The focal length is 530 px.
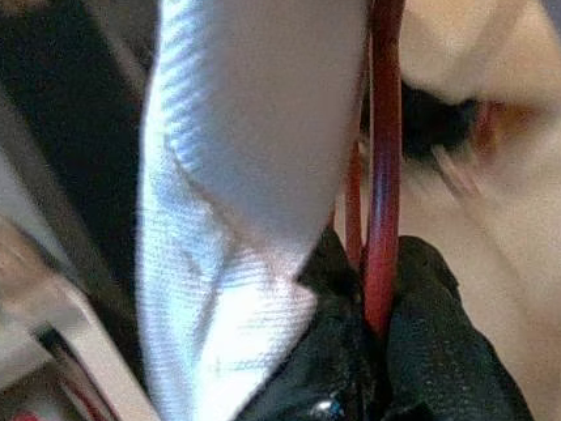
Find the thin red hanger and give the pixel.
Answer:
(383, 164)

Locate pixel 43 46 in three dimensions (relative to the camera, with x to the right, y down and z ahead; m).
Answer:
(-0.375, -0.261, 0.869)

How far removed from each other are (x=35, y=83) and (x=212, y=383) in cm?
92.4

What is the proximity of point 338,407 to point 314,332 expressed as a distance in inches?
0.40

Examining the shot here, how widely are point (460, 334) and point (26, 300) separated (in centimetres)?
94.4

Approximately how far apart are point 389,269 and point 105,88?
89.5 centimetres

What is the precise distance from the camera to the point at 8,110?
34.71 inches

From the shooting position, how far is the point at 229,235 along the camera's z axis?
6.6 centimetres

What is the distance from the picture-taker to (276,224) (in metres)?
0.07

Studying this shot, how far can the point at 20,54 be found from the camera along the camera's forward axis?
86.8cm

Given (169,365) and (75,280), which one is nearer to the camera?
(169,365)

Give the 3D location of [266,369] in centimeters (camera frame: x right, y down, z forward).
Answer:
(-0.2, 1.9, 6.4)

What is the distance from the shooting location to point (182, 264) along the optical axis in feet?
0.23

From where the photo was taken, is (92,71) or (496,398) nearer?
(496,398)

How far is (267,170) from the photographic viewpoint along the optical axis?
2.58 inches

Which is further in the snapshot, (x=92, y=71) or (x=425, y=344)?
(x=92, y=71)

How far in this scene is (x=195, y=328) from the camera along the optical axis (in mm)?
71

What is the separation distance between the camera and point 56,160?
0.91 meters
